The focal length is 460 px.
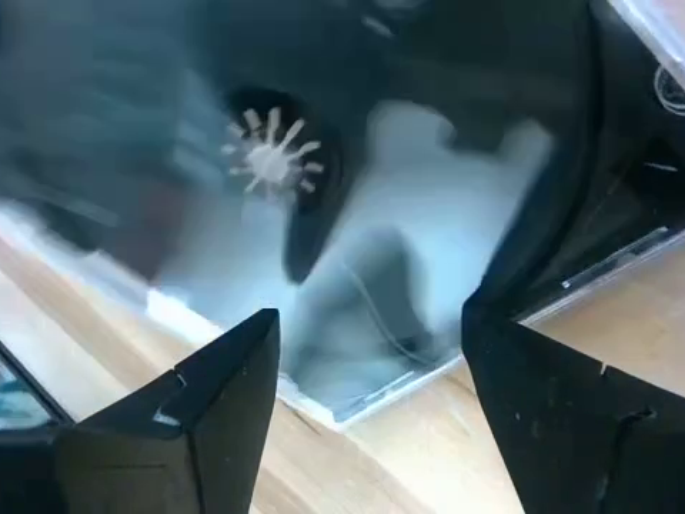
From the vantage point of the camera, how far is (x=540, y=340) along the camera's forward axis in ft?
0.278

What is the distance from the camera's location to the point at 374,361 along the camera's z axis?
136 mm

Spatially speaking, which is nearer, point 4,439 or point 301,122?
point 4,439

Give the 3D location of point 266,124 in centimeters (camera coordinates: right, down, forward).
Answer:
(-2.2, -3.8, 13.4)

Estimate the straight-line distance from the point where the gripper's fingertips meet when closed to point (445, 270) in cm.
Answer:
2.6

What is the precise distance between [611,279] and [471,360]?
3.5cm

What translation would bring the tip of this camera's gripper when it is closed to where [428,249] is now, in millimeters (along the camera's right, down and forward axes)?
(12, -21, 13)

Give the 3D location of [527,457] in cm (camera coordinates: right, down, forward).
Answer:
(3.3, 3.5, 8.1)

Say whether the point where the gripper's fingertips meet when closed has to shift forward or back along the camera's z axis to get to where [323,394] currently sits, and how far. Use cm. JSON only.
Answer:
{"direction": "forward", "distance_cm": 3.6}

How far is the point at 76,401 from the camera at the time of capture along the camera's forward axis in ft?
0.642

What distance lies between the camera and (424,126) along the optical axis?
0.377 feet

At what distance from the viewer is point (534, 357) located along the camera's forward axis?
0.257ft

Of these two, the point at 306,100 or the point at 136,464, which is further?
the point at 306,100

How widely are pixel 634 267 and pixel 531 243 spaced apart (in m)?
0.023

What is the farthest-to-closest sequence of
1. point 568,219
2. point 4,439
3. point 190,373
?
point 568,219 → point 190,373 → point 4,439

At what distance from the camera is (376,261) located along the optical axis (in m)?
0.129

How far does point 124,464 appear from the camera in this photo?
0.042m

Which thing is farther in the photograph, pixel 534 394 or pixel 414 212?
pixel 414 212

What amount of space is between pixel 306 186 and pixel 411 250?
3.6cm

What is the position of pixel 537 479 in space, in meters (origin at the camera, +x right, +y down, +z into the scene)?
(0.033, 0.038, 0.078)

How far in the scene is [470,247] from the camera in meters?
0.118

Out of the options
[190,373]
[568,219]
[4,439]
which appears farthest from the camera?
[568,219]

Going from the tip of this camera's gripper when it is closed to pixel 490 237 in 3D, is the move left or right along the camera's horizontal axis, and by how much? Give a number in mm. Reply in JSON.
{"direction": "right", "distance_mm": 26}

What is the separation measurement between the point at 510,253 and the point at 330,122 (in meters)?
0.058

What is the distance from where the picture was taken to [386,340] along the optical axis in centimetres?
13.3

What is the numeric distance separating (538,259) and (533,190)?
0.055 ft
